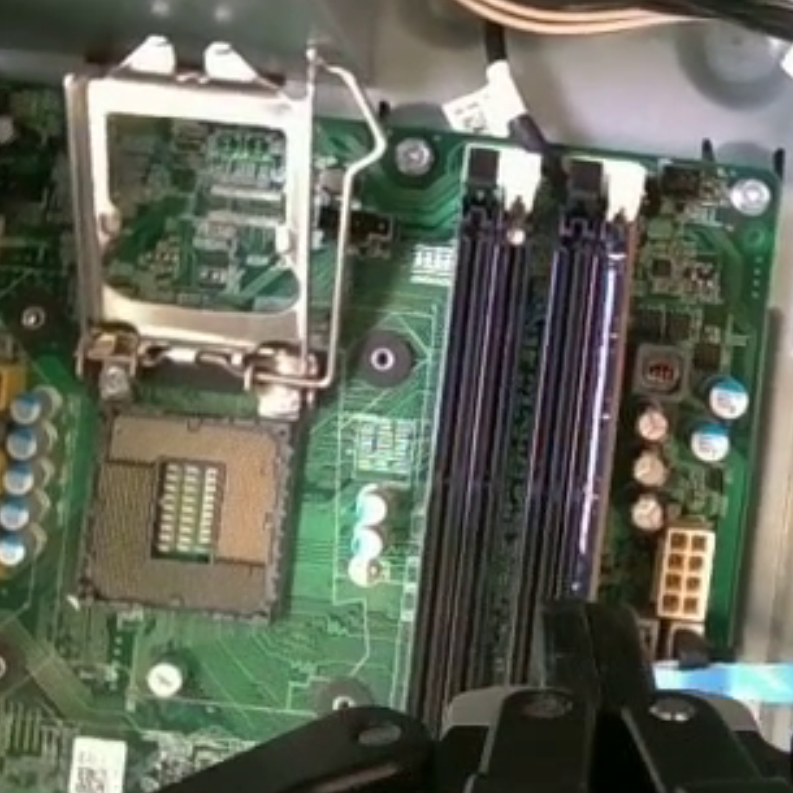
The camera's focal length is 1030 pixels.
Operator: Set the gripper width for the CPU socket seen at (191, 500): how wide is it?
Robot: approx. 1.6 inches
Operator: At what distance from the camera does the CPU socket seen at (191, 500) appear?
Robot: approx. 8.5 inches
